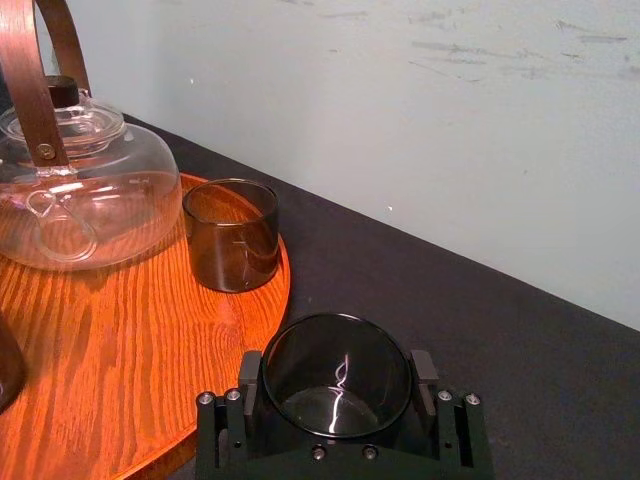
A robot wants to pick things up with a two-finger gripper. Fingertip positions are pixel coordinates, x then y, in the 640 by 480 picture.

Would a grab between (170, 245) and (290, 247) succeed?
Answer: Yes

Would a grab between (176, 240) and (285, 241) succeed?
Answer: Yes

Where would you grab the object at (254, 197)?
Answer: [[167, 248], [293, 250]]

